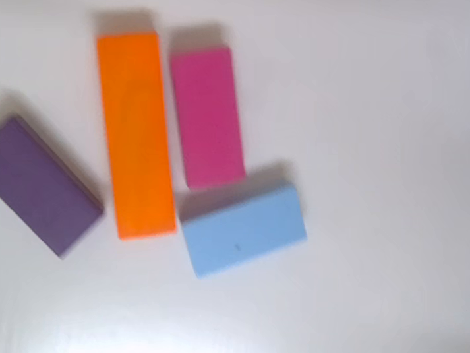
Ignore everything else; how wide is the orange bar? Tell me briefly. Probably around 27 mm.
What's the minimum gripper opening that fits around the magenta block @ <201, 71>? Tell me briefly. Best guess: 28 mm.
